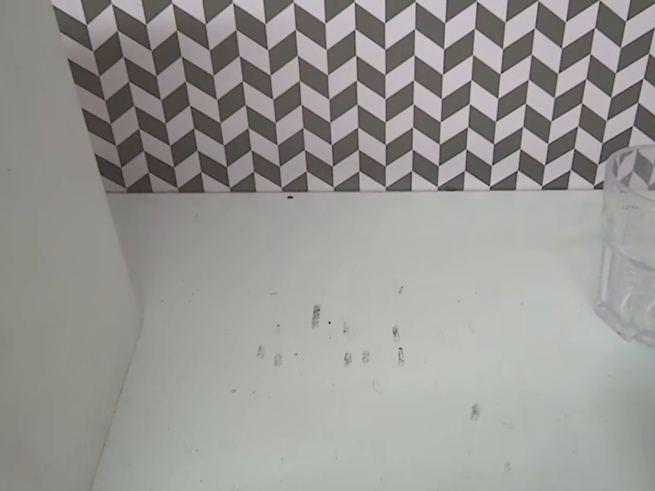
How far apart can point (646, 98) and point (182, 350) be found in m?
0.417

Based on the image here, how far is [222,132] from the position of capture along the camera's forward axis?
47.6 centimetres

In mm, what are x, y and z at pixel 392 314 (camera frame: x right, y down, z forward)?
(42, 40, 342)

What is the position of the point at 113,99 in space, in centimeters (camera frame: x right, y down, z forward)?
(-18.5, -12.0, 46.7)

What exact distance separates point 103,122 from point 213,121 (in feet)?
0.325

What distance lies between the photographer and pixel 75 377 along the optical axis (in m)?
0.237

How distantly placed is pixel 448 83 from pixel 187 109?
22.7 cm

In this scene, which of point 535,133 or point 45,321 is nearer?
point 45,321

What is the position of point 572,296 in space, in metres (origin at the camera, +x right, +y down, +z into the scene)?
(0.163, 0.030, 0.353)

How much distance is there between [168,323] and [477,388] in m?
0.186

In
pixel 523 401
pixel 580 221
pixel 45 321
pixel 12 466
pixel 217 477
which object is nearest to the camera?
pixel 12 466

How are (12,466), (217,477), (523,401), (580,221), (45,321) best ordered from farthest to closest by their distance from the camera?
1. (580,221)
2. (523,401)
3. (217,477)
4. (45,321)
5. (12,466)

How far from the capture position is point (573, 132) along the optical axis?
0.461 m

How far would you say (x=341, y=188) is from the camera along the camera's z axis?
495mm

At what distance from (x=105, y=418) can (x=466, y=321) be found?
208 millimetres

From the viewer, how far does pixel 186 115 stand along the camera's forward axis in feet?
1.546

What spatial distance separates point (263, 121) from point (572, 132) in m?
0.272

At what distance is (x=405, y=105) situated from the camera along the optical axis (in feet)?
1.500

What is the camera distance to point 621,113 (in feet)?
1.481

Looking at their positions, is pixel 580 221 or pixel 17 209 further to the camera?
pixel 580 221

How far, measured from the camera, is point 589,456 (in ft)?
0.838

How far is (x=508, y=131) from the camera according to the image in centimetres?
46.3

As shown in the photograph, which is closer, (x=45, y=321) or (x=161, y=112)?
(x=45, y=321)
